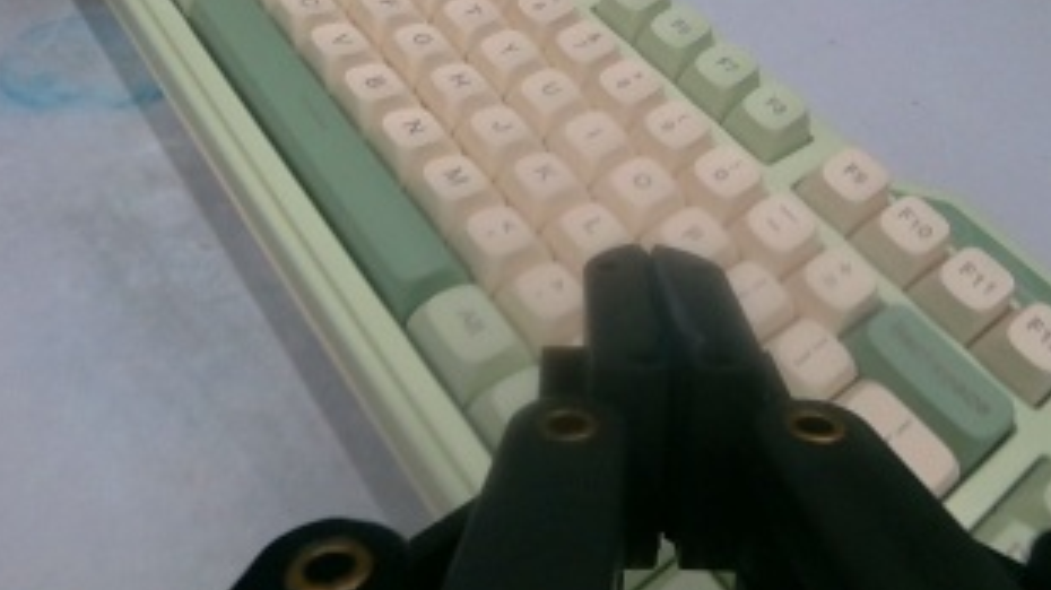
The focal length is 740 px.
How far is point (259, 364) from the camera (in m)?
0.167
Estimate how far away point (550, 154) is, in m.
0.181
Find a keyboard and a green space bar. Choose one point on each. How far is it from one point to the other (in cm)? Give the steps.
Keyboard: at (472, 113), depth ~ 18.8 cm
Green space bar: at (405, 259), depth ~ 15.6 cm
Difference in the image plane ~ 4.0 cm
Depth difference = 18.8 - 15.6 = 3.2 cm
Distance = sqrt(difference in the image plane**2 + depth difference**2) = sqrt(4.0**2 + 3.2**2) = 5.1 cm
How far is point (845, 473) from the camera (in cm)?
6.6
